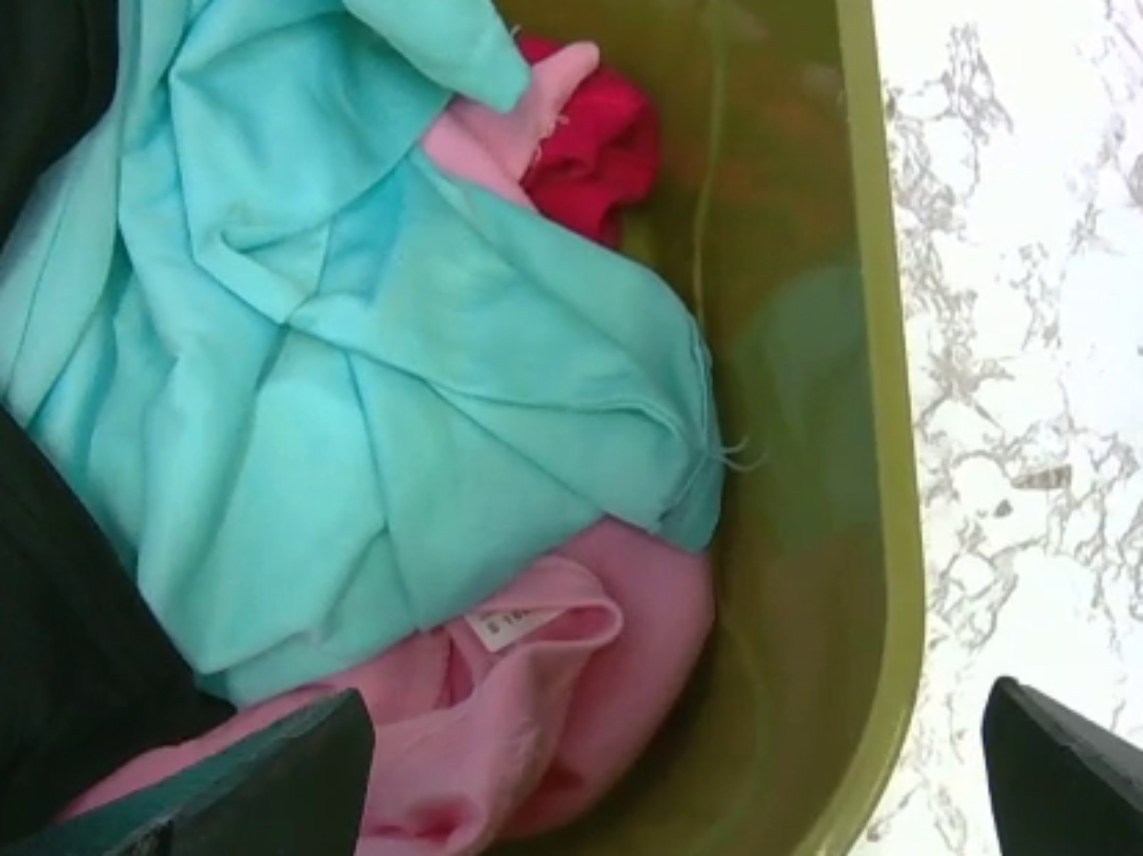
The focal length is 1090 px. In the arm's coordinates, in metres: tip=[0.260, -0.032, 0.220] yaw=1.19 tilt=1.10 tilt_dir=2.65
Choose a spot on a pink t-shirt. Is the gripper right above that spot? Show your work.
Pink t-shirt: pixel (545, 713)
Where the gripper would land: (563, 763)
Gap right in the image ≈ -0.006 m
Gap up in the image ≈ 0.012 m
Image right, in the arm's axes = (cos(yaw), sin(yaw)) = (cos(1.19), sin(1.19)) = (0.372, 0.928)
Image up, in the arm's axes = (-sin(yaw), cos(yaw)) = (-0.928, 0.372)
Move = gap right * image right + gap up * image up = -0.006 * (0.372, 0.928) + 0.012 * (-0.928, 0.372) = (-0.013, -0.001) m
New position = tip + move = (0.260, -0.032) + (-0.013, -0.001) = (0.247, -0.033) m
Distance to move = sqrt((-0.013)^2 + (-0.001)^2) = 0.013 m
Lined up (within 0.02 m)? 0.013 < 0.02, so yes
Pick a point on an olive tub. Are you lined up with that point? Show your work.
Olive tub: pixel (857, 633)
Where the gripper would land: (563, 763)
Gap right in the image ≈ 0.049 m
Gap up in the image ≈ 0.022 m
Image right, in the arm's axes = (cos(yaw), sin(yaw)) = (cos(1.19), sin(1.19)) = (0.372, 0.928)
Image up, in the arm's axes = (-sin(yaw), cos(yaw)) = (-0.928, 0.372)
Move = gap right * image right + gap up * image up = 0.049 * (0.372, 0.928) + 0.022 * (-0.928, 0.372) = (-0.002, 0.054) m
New position = tip + move = (0.260, -0.032) + (-0.002, 0.054) = (0.258, 0.022) m
Distance to move = sqrt((-0.002)^2 + 0.054^2) = 0.054 m
Lined up (within 0.02 m)? 0.054 >= 0.02, so no
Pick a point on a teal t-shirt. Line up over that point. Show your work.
Teal t-shirt: pixel (340, 382)
Where the gripper would land: (563, 763)
Gap right in the image ≈ -0.059 m
Gap up in the image ≈ 0.090 m
Image right, in the arm's axes = (cos(yaw), sin(yaw)) = (cos(1.19), sin(1.19)) = (0.372, 0.928)
Image up, in the arm's axes = (-sin(yaw), cos(yaw)) = (-0.928, 0.372)
Move = gap right * image right + gap up * image up = -0.059 * (0.372, 0.928) + 0.090 * (-0.928, 0.372) = (-0.105, -0.021) m
New position = tip + move = (0.260, -0.032) + (-0.105, -0.021) = (0.155, -0.053) m
Distance to move = sqrt((-0.105)^2 + (-0.021)^2) = 0.107 m
Lined up before moving (within 0.02 m)? 0.107 >= 0.02, so no
